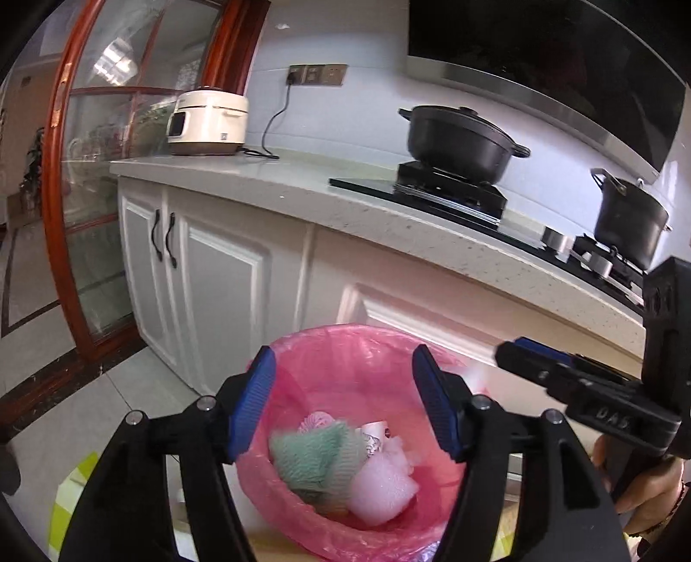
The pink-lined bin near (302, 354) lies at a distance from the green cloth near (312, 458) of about twelve centimetres.
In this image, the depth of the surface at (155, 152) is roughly eighty centimetres.
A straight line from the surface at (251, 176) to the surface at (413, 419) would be thirty-nine centimetres long.
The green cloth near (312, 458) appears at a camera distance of twenty-four centimetres.
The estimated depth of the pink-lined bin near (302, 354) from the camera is twenty-seven centimetres.
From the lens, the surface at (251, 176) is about thirty-three centimetres away.
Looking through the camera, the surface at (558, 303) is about twenty-two centimetres away.
